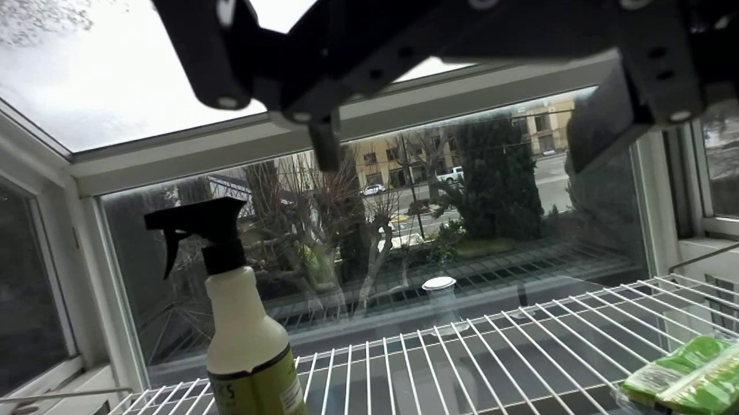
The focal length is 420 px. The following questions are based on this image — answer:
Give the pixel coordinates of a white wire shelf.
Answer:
(366, 380)

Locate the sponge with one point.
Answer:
[687,378]

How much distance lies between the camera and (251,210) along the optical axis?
730mm

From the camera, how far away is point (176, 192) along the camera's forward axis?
71.9cm

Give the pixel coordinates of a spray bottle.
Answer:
[249,340]
